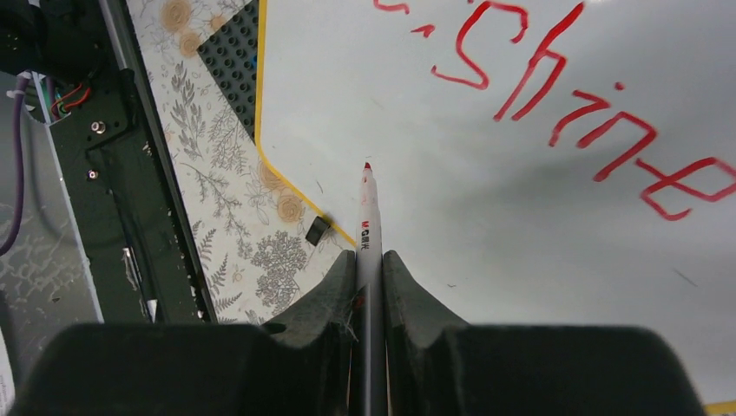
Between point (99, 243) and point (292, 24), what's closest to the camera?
For point (99, 243) versus point (292, 24), closer to the camera is point (292, 24).
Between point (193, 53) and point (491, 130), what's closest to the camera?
For point (193, 53) versus point (491, 130), closer to the camera is point (491, 130).
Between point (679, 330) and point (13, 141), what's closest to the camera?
For point (679, 330) versus point (13, 141), closer to the camera is point (679, 330).
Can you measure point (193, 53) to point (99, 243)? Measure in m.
Going straight from point (193, 53) to point (99, 243) covers 0.239 m.
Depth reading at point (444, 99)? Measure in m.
The photo places point (444, 99) at a depth of 0.197 m.
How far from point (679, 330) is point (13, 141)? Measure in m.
Between point (13, 141) and point (679, 330), the distance is 0.659 m.
